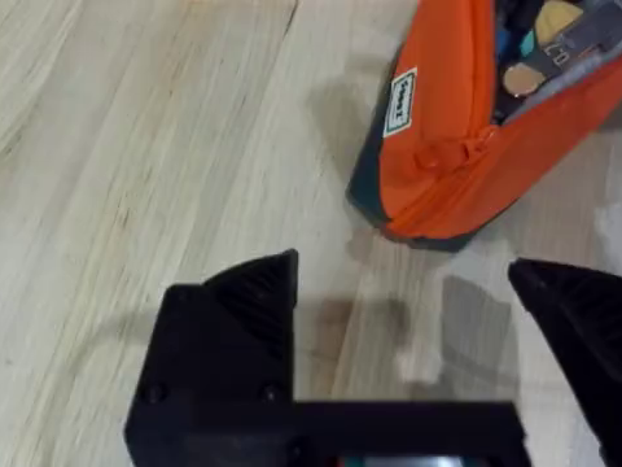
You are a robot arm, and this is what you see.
How far is point 262,384 from me, looking through this camera?
=> Approximately 127 millimetres
Estimate the distance between the camera and point 65,149.
=> Approximately 291 millimetres
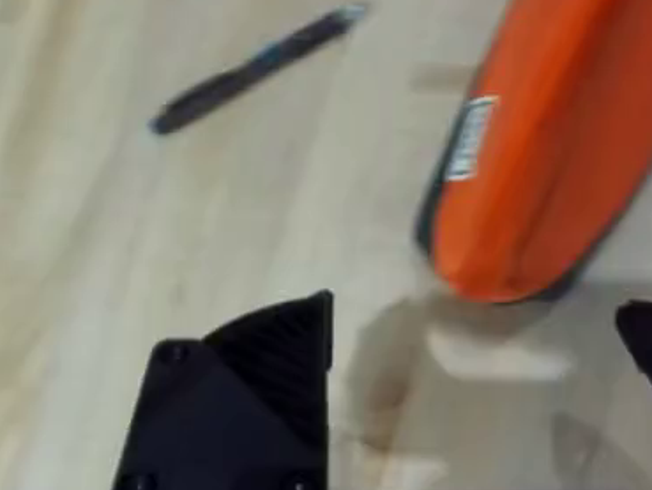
How far is point 320,176 from me, looking through this camera?
=> Approximately 358 millimetres
Estimate the distance between the camera and point 37,390.
=> Approximately 394 millimetres
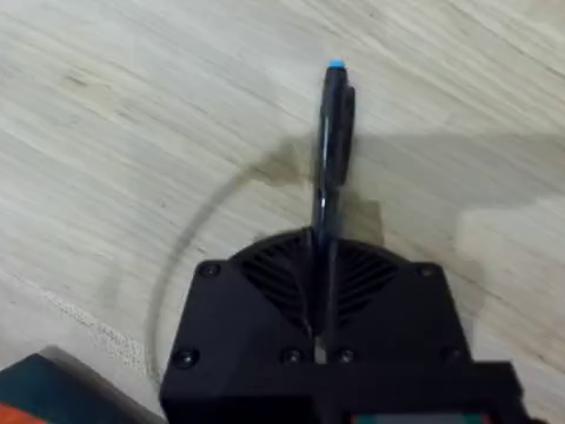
How far is point 85,201 from me, looking through this camera?
=> Approximately 224 millimetres
Estimate the distance between the camera and point 135,337.
=> Approximately 224 millimetres
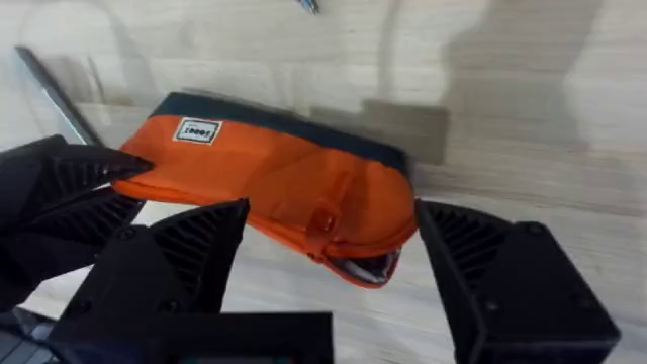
How far is point 362,268 from me, looking through this camera?
=> Approximately 240 millimetres
Estimate the distance between the camera and point 106,53.
=> Approximately 336 millimetres
